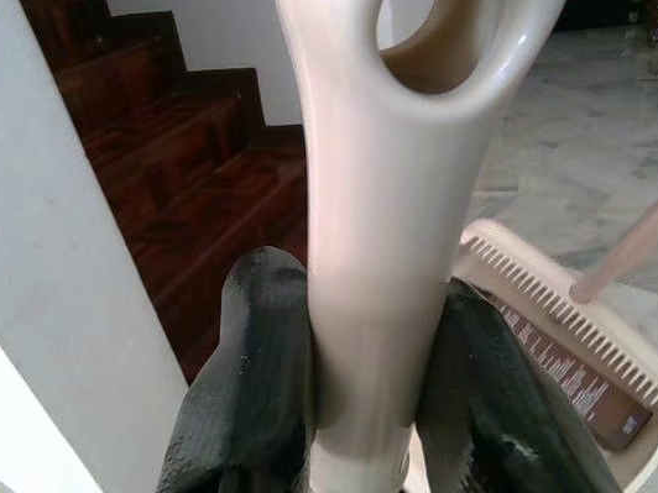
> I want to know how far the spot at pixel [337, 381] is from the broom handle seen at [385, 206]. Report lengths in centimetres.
3.2 centimetres.
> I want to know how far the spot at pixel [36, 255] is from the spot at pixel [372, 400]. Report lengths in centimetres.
43.0 centimetres.
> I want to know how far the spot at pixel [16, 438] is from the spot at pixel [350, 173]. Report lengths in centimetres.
60.5 centimetres.
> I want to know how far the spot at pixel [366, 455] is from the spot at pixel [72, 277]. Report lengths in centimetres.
43.8 centimetres.
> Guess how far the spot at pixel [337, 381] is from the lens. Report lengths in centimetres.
7.9 centimetres.
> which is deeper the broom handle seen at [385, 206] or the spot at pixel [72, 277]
The spot at pixel [72, 277].
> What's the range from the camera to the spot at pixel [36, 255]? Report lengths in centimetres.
42.5 centimetres.
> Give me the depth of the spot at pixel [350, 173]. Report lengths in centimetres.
6.1 centimetres.
